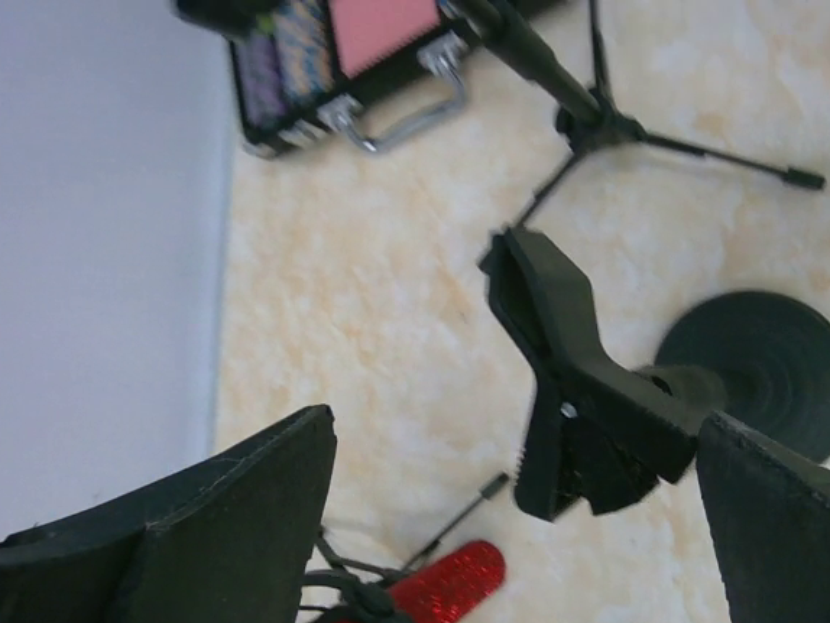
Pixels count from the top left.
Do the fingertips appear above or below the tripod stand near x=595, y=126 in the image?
Below.
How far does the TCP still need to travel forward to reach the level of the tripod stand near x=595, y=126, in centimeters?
24.2 cm.
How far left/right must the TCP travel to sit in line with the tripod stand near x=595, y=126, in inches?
Right 1.9 in.
